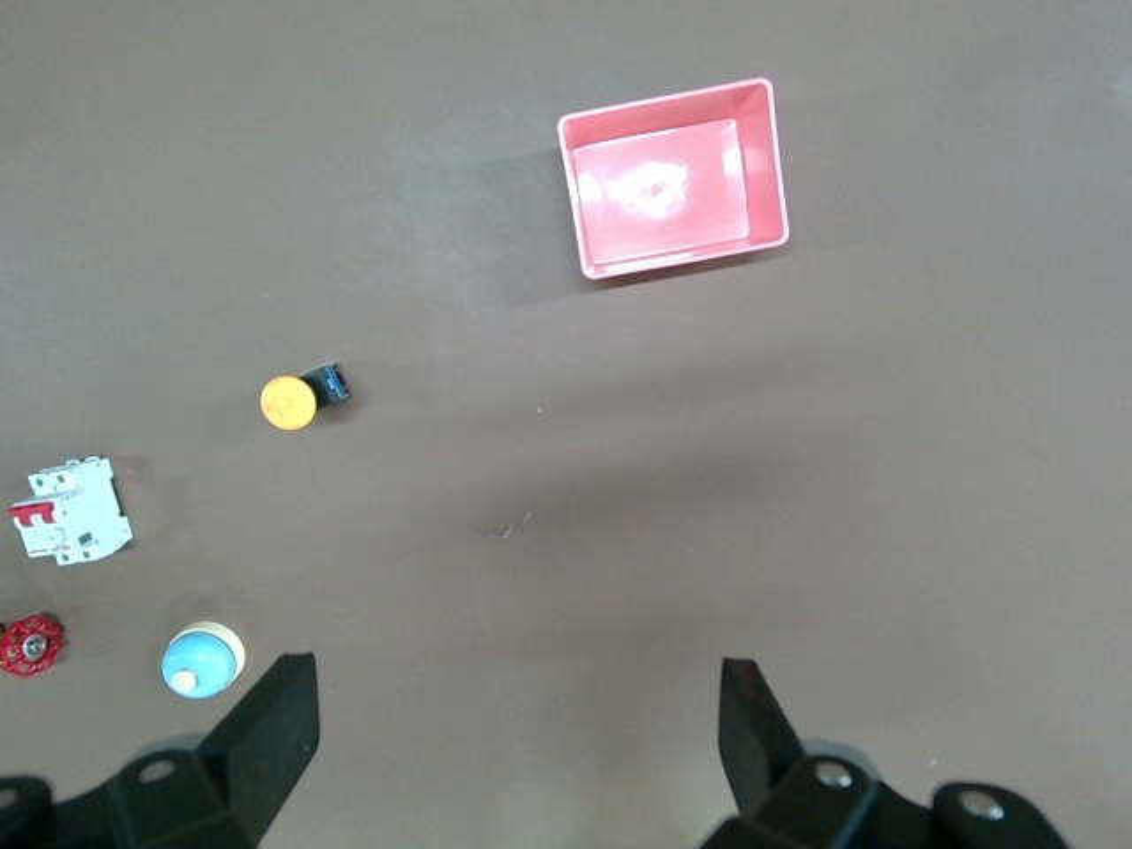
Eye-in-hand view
[request] In a smallest-to-largest lineup, would putting the yellow button at (289, 405) before the pink tray at (674, 177) be a mistake?
[reply] No
[request] Claim one says the yellow button at (289, 405) is the smaller object; claim two says the pink tray at (674, 177) is the smaller object. Which is wrong, claim one or claim two?
[reply] Claim two
